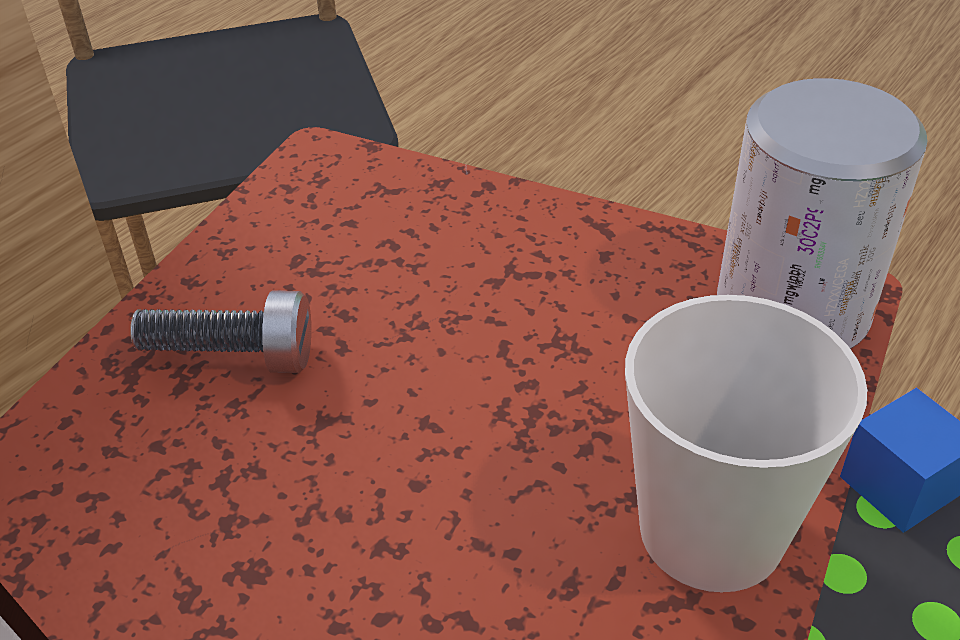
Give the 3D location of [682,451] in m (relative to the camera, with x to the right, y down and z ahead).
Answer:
(0.066, 0.043, 0.358)

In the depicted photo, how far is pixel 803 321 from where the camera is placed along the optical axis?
0.40 metres

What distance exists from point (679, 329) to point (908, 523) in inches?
4.97

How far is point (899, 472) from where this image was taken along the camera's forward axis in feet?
1.40

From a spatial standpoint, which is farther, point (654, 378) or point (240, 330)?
point (240, 330)

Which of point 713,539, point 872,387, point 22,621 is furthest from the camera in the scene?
point 872,387

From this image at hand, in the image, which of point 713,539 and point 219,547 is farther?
point 219,547

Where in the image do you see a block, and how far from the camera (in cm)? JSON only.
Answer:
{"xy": [906, 459], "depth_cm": 42.2}

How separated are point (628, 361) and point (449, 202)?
0.24 metres

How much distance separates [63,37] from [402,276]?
241.1 cm

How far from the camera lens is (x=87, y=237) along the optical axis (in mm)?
890

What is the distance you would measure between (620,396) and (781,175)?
122 mm

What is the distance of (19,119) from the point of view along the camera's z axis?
794 millimetres

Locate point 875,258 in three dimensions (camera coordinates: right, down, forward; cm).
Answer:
(17.0, -2.6, 46.9)

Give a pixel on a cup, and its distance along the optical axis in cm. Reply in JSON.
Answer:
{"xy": [737, 408], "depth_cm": 43.4}

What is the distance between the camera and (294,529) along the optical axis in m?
0.45

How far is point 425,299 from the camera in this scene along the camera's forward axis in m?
0.55

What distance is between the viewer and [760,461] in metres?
0.35

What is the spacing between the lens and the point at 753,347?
416mm
